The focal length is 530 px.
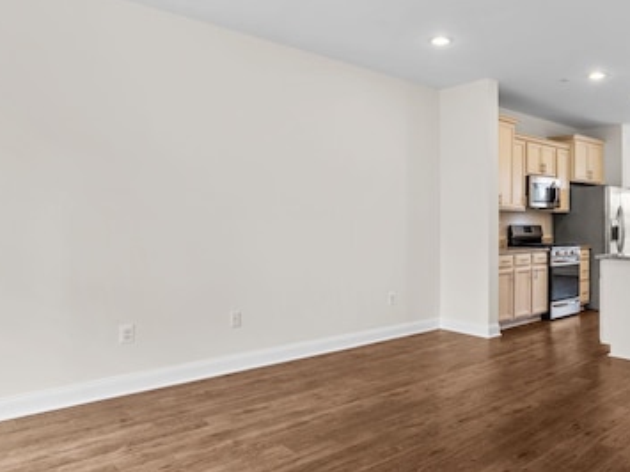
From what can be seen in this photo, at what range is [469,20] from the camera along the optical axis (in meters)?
3.94

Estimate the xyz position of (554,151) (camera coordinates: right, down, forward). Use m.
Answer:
(3.23, -1.14, 6.72)

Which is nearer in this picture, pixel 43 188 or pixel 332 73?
pixel 43 188

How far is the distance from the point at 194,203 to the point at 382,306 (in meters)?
2.19

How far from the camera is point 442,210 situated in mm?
5931

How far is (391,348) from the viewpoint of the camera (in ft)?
16.8

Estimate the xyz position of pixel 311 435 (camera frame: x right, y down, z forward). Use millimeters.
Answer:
(-1, 1145, 3122)

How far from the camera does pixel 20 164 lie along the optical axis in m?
3.73

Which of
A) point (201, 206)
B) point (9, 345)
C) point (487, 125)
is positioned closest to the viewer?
point (9, 345)

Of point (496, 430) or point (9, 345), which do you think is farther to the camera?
point (9, 345)

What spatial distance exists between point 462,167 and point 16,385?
14.2 feet

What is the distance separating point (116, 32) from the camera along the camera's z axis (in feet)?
13.3

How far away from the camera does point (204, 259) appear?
14.5 ft

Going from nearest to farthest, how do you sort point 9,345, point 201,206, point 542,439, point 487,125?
point 542,439 → point 9,345 → point 201,206 → point 487,125

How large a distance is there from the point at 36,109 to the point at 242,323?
2.10 meters

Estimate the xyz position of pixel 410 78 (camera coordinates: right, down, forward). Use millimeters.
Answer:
(1042, -1687, 5600)

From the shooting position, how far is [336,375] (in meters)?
4.31

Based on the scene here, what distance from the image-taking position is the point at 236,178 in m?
4.57

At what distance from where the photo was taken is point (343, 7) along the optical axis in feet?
12.8

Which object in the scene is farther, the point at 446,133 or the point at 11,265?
the point at 446,133

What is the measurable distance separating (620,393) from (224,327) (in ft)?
10.1

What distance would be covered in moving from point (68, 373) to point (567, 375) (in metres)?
3.60

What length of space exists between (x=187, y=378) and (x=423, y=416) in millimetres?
1930
